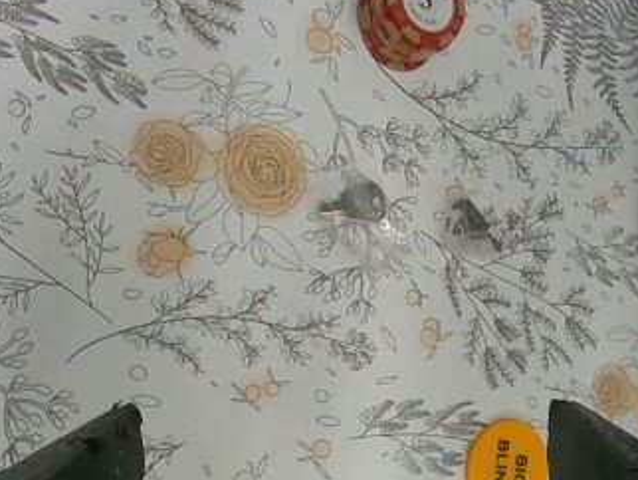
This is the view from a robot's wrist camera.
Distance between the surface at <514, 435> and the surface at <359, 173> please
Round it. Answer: around 15 cm
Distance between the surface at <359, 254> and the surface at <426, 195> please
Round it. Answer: around 5 cm
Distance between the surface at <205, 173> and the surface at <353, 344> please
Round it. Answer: around 10 cm
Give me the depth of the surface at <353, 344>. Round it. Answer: around 34 cm
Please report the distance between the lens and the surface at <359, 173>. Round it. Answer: around 35 cm
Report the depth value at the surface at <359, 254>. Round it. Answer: around 35 cm
